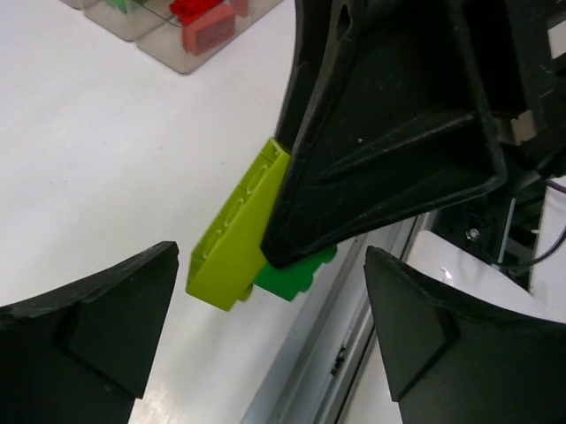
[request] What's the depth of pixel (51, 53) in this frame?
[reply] about 36.9 cm
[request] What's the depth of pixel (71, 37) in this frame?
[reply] about 38.4 cm
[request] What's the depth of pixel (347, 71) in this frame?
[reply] about 9.5 cm
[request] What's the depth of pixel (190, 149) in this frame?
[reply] about 34.6 cm
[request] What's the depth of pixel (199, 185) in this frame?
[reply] about 33.0 cm
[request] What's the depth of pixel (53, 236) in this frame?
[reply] about 28.4 cm
